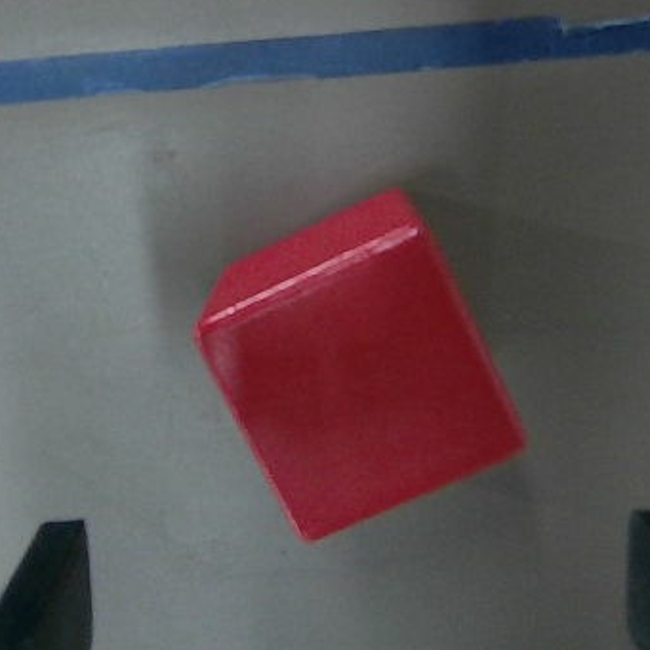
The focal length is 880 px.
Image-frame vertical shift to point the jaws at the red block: up
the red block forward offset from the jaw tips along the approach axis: 9 mm
